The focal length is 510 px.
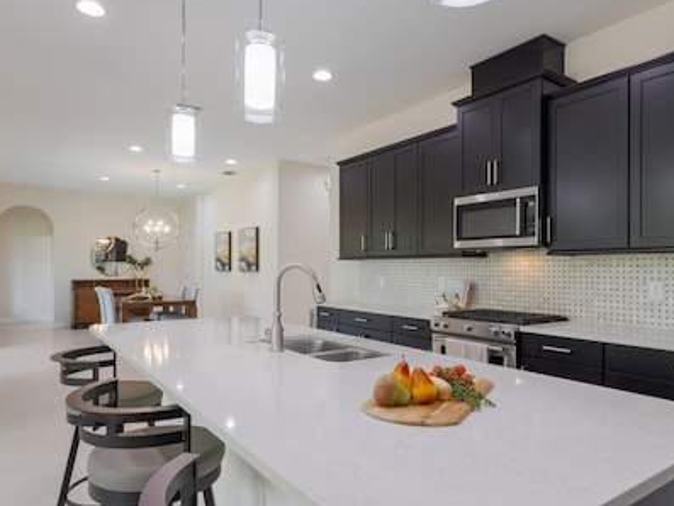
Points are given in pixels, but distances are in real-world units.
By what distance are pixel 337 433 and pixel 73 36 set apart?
3.41m

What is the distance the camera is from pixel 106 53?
146 inches

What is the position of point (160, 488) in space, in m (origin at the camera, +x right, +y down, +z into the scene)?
(-0.35, 0.47, 1.00)

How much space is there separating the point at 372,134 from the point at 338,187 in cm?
67

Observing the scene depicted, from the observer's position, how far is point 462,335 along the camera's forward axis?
344 cm

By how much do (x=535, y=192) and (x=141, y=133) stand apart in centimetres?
439

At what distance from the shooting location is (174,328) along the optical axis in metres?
3.01

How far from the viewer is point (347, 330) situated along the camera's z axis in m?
4.84

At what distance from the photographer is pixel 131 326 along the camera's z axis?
123 inches

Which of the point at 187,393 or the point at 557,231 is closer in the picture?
the point at 187,393

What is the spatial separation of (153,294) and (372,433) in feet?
25.5

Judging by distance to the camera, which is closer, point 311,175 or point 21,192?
point 311,175

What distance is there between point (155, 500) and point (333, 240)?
16.3ft

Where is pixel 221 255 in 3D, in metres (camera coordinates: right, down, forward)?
(-2.00, 0.05, 8.87)

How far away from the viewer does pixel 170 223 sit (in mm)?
9198

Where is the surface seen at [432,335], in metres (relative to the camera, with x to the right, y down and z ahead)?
(0.70, 0.61, 3.73)

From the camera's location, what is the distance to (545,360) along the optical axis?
2.94 meters

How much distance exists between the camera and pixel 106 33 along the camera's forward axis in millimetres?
3406

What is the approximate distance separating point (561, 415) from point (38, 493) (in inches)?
110

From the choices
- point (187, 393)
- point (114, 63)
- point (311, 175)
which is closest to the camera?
point (187, 393)

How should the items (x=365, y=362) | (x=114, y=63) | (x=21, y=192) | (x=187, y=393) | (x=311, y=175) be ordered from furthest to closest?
(x=21, y=192) → (x=311, y=175) → (x=114, y=63) → (x=365, y=362) → (x=187, y=393)

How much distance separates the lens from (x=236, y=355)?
7.04 feet
